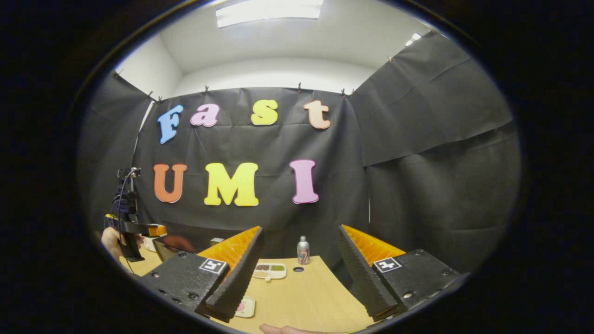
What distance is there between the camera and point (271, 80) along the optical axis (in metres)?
1.199

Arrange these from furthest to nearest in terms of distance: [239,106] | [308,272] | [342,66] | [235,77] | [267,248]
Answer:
[342,66] → [235,77] → [239,106] → [267,248] → [308,272]

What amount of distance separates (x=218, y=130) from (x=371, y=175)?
42.04 inches

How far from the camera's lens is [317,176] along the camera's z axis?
3.019 ft

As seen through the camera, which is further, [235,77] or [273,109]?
[235,77]

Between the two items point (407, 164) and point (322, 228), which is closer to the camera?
point (407, 164)

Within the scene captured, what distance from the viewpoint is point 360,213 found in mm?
861

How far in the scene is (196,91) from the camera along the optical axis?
937 mm

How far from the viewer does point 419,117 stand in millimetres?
502

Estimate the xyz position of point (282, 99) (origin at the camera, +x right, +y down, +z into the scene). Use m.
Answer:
(-0.116, -0.615, 1.026)

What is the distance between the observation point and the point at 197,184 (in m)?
0.790

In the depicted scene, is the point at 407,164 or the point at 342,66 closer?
the point at 407,164

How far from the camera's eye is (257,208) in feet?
2.756

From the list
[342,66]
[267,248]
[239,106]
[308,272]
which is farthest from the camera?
[342,66]

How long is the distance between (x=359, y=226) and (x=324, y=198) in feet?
1.065

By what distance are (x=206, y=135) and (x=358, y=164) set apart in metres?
1.067

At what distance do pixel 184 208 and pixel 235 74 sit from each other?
5.179ft

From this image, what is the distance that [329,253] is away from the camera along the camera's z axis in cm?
81.2

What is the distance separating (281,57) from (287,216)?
2.114 m

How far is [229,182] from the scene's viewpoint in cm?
85.4

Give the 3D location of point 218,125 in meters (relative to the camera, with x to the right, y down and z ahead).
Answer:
(-0.553, -0.350, 0.898)

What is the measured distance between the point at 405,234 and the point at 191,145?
1408 millimetres

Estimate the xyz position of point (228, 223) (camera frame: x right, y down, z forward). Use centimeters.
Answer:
(-41.9, 37.1, 78.6)
